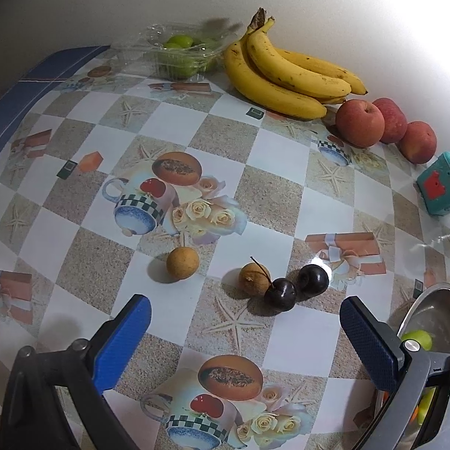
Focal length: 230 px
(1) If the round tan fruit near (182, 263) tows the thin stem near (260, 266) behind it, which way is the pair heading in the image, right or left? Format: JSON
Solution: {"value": "left"}
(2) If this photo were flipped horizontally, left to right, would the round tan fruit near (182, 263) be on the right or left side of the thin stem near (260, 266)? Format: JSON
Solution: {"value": "right"}
